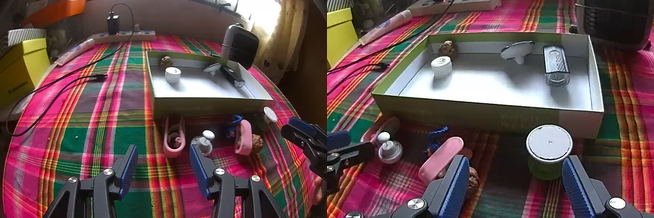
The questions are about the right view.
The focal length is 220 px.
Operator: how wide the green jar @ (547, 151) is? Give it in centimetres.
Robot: Best guess: 3.1 cm.
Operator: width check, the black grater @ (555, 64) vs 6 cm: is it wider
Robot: no
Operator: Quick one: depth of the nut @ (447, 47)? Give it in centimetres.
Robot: 29.7 cm or so.
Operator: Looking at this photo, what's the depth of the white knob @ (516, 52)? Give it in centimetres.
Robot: Looks like 27.3 cm.
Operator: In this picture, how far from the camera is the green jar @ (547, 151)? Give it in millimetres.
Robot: The depth is 154 mm.
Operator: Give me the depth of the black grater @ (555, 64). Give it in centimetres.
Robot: Roughly 24.5 cm.
